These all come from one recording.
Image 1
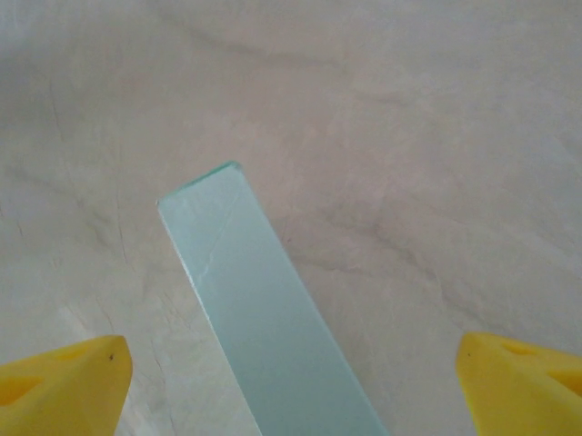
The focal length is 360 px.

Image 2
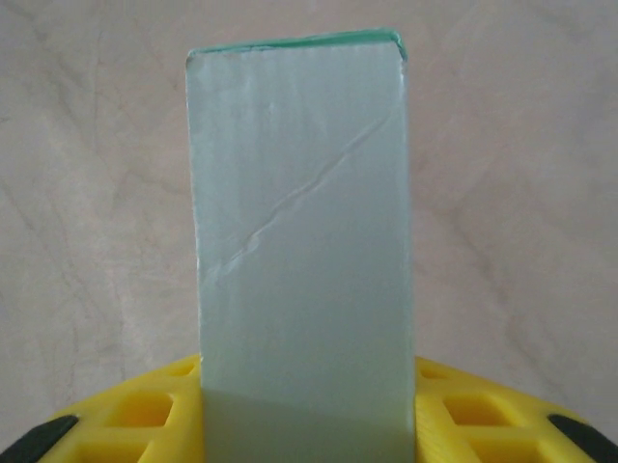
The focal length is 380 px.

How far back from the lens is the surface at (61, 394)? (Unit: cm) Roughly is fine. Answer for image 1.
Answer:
7 cm
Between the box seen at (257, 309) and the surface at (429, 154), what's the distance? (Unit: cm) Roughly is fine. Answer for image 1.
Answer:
19 cm
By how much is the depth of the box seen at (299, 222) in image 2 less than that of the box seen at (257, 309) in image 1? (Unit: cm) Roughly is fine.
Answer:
7 cm
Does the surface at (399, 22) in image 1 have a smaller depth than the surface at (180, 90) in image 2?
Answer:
No
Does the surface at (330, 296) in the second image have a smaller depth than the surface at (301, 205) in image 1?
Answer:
Yes
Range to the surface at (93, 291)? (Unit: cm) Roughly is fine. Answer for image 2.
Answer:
19 cm
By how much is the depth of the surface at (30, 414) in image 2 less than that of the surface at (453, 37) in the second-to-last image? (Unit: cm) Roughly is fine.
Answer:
11 cm
